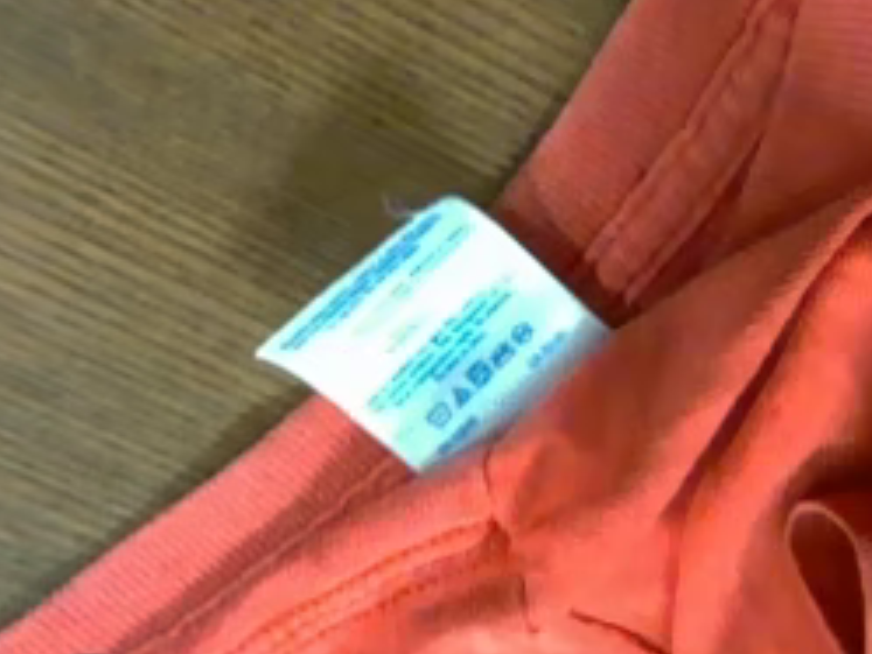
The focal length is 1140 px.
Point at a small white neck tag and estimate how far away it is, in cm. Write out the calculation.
Position in the image: (436, 337)
Endpoints: (348, 418), (529, 254)
Size in pixels = √((529 - 348)² + (418 - 254)²) = 244 px
Real size ≈ 3.3 cm
Depth = focal length × real size / size in pixels = 1140 × 3.3 / 244 = 15.4 cm
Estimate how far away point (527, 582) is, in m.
0.16
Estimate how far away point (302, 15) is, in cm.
14.8
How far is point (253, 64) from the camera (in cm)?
14.9
